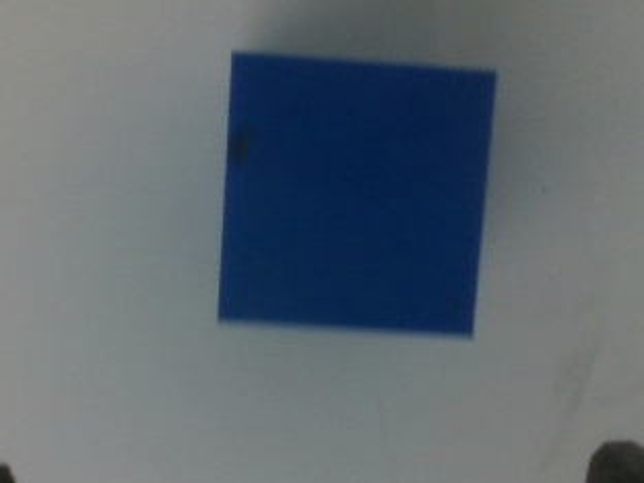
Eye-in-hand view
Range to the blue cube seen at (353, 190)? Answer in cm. It's roughly 17.0 centimetres from the lens.
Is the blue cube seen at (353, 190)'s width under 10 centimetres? Yes.
